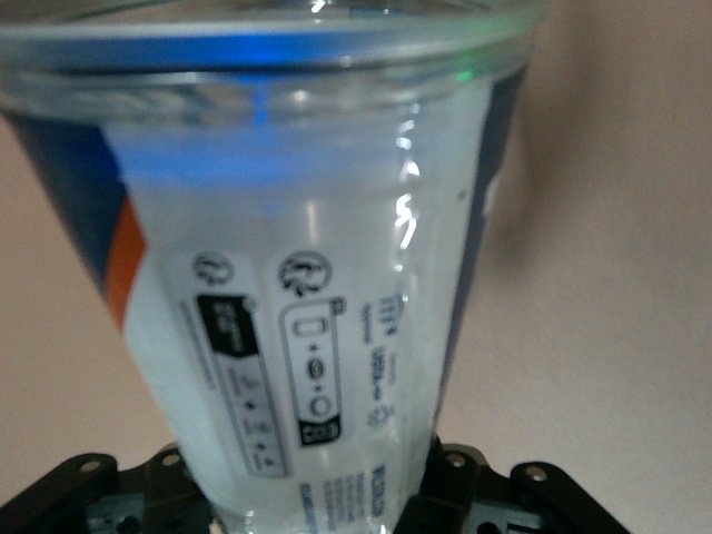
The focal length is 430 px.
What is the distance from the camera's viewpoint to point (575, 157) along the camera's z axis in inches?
4.63

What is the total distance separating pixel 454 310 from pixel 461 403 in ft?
0.336

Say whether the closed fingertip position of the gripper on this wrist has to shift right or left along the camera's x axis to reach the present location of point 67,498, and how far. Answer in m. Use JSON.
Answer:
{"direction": "left", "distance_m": 0.055}

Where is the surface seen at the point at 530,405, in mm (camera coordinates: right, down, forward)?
(74, 58, 187)

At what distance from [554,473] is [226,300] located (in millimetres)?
94

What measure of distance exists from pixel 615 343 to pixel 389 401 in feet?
0.400

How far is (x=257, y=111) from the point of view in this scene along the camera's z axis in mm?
68

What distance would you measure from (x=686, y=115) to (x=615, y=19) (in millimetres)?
33

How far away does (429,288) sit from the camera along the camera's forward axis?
0.096 meters

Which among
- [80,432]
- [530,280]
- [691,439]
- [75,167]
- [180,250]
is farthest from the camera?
[80,432]

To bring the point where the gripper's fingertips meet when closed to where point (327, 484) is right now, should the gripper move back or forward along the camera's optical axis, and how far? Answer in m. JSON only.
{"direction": "back", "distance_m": 0.079}

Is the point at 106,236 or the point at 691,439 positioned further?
the point at 691,439

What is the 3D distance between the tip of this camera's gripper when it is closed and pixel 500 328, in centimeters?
7.5

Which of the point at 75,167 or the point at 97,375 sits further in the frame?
the point at 97,375

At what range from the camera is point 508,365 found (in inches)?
6.79

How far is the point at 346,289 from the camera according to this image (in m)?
0.065

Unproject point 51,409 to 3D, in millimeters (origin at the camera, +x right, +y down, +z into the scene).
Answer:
(-157, 71, 218)

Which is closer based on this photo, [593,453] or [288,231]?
[288,231]

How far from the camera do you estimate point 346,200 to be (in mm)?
66

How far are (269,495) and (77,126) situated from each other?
8.1 centimetres

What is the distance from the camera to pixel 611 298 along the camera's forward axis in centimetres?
14.7

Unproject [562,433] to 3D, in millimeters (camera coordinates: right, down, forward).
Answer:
(94, 75, 199)

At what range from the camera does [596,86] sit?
10.6 cm

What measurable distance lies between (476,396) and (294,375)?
13.7cm

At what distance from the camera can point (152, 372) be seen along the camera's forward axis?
0.076 metres

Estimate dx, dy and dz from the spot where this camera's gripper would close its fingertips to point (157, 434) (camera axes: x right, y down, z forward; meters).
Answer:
(-0.096, 0.023, 0.061)

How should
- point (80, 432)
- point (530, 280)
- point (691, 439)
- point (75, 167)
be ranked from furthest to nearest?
point (80, 432) → point (691, 439) → point (530, 280) → point (75, 167)
